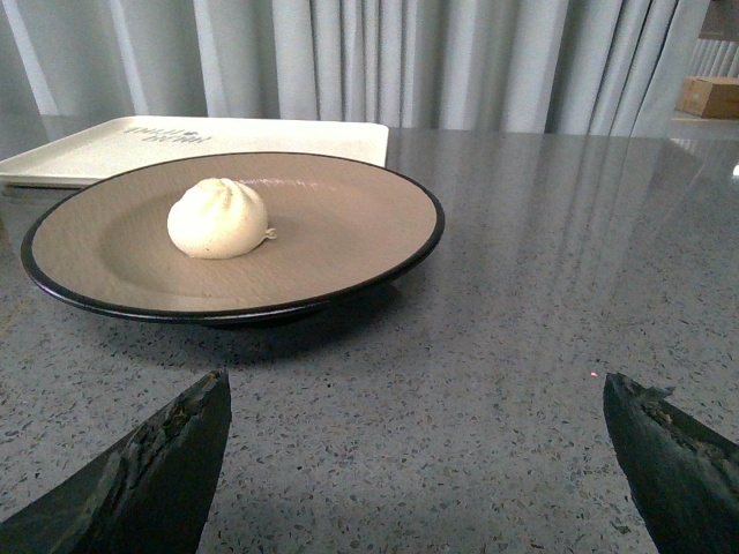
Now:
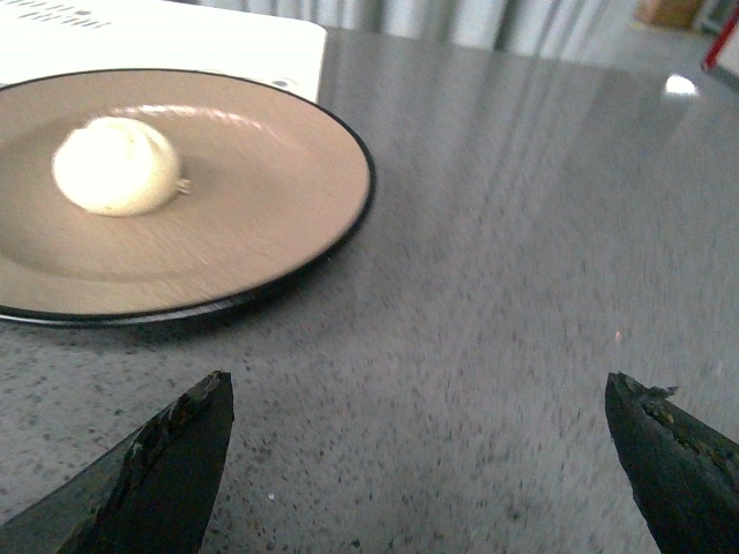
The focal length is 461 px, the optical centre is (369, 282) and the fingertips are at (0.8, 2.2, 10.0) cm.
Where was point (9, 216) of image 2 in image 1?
[128, 260]
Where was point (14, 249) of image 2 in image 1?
[132, 278]
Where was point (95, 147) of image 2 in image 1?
[200, 197]
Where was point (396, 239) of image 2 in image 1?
[466, 280]
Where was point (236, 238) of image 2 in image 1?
[315, 271]
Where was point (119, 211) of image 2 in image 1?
[216, 253]
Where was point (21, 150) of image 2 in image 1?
[141, 214]
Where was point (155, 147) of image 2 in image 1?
[247, 198]
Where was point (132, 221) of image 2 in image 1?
[226, 261]
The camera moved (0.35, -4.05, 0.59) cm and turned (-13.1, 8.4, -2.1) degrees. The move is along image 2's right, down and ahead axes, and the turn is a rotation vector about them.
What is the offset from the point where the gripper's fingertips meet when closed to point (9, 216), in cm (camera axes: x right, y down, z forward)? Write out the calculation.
Match in image 1: (128, 260)
Lens distortion: small
Corrected for the turn = (128, 260) rotated by (13.1, -8.4, 2.1) degrees = (24, 132)
Parallax in y = 132 - 216 = -84 px
Pixels from centre = 132 - 282 = -150 px
Depth = (focal length * move down - pixels from centre * move ahead) / parallax = (461 * (-4.05) - (-150) * 0.59) / (-84) = (-1867.05 - (-88.5)) / (-84) = -1778.55 / (-84) = 21.2 cm
Right of the camera ~ -16.8 cm
Down from the camera ~ -3.1 cm
Offset = (right, down, depth) - fingertips = (-16.8, -3.1, 21.2) - (0.8, 2.2, 10.0) = (-17.6, -5.3, 11.2) cm
If I closed now, would that point be between the fingertips? no
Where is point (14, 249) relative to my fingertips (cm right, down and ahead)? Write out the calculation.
Match in image 1: (132, 278)
Lens distortion: small
Corrected for the turn = (132, 278) rotated by (13.1, -8.4, 2.1) degrees = (31, 153)
Parallax in y = 153 - 249 = -96 px
Pixels from centre = 153 - 282 = -129 px
Depth = (focal length * move down - pixels from centre * move ahead) / parallax = (461 * (-4.05) - (-129) * 0.59) / (-96) = (-1867.05 - (-76.11)) / (-96) = -1790.94 / (-96) = 18.7 cm
Right of the camera ~ -14.6 cm
Down from the camera ~ -1.3 cm
Offset = (right, down, depth) - fingertips = (-14.6, -1.3, 18.7) - (0.8, 2.2, 10.0) = (-15.4, -3.5, 8.7) cm
If I closed now, would that point be between the fingertips? no
